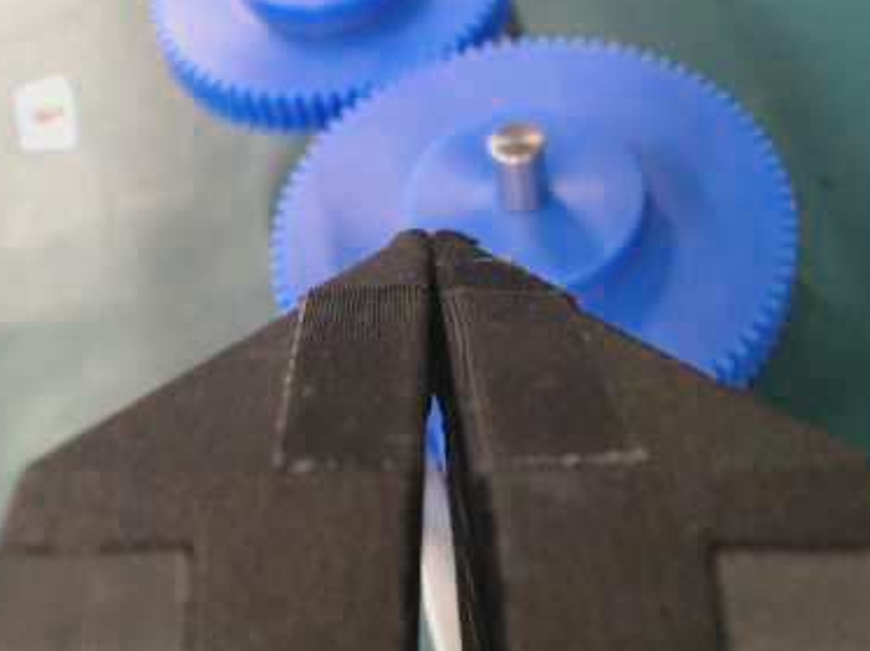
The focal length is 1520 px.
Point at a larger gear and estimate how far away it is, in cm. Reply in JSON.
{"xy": [570, 199], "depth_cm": 34.8}
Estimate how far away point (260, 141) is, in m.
0.46
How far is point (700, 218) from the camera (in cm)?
35.1
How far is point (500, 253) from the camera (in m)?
0.34
